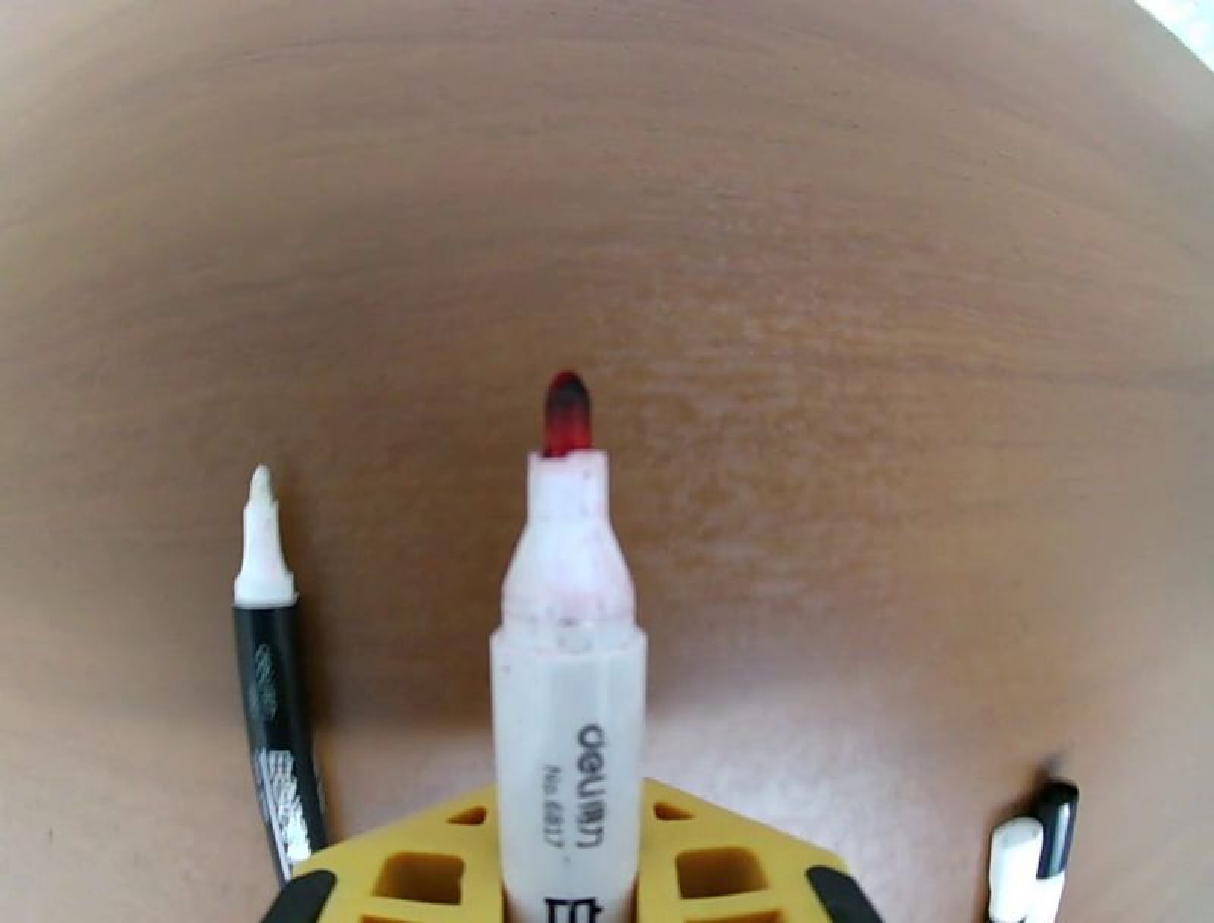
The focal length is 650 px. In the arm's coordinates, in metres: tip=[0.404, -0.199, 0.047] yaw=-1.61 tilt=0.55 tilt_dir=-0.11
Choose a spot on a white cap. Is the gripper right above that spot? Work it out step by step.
White cap: pixel (1017, 841)
Spot straight below the gripper: (580, 724)
Error right in the picture: about 0.123 m
Error up in the picture: about -0.050 m
Picture right, in the arm's axes = (cos(yaw), sin(yaw)) = (cos(-1.61), sin(-1.61)) = (-0.039, -0.999)
Picture up, in the arm's axes = (-sin(yaw), cos(yaw)) = (0.999, -0.039)
Move = error right * picture right + error up * picture up = 0.123 * (-0.039, -0.999) + (-0.050) * (0.999, -0.039) = (-0.055, -0.121) m
Target = tip + move = (0.404, -0.199) + (-0.055, -0.121) = (0.349, -0.320) m
Distance to move = sqrt((-0.055)^2 + (-0.121)^2) = 0.133 m
Lined up (within 0.02 m)? 0.133 >= 0.02, so no
